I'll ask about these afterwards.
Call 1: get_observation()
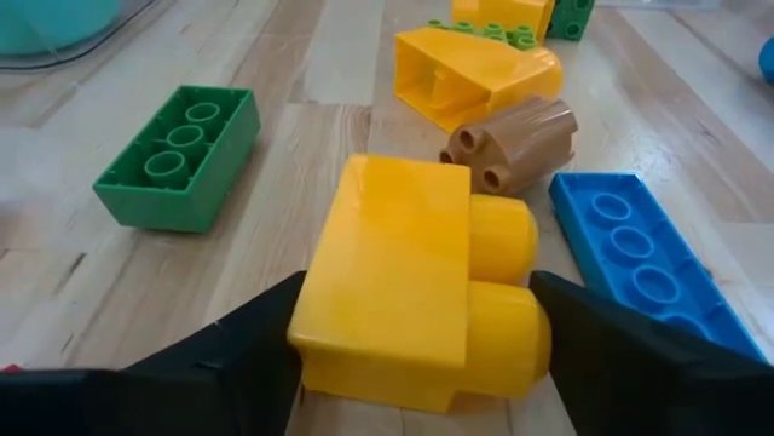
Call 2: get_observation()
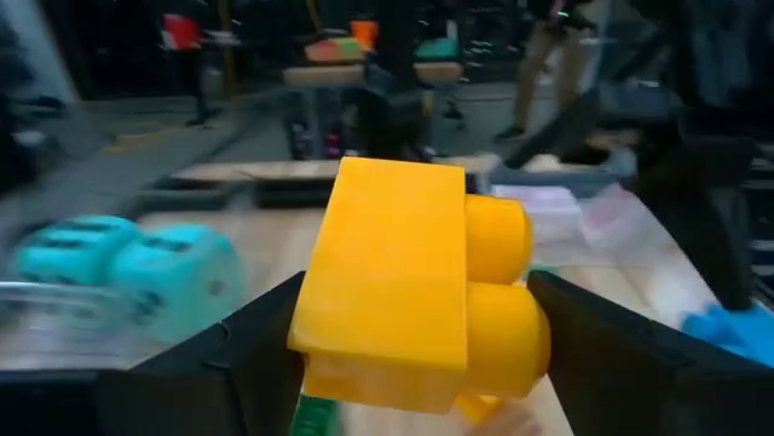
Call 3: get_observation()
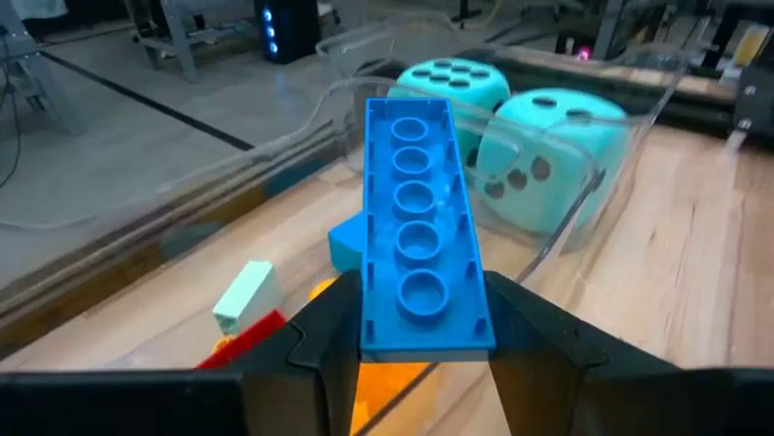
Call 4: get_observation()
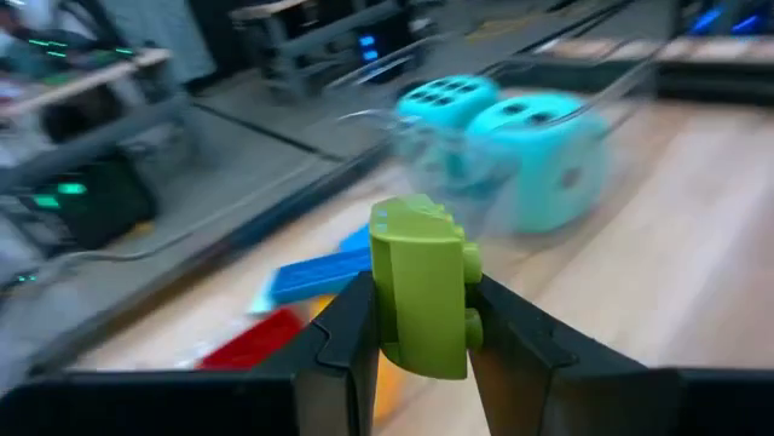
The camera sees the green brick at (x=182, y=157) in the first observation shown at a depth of thirteen centimetres.
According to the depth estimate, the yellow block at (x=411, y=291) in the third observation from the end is nine centimetres from the camera.
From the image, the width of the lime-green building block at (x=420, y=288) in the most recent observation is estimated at two centimetres.
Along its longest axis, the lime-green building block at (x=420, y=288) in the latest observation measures five centimetres.
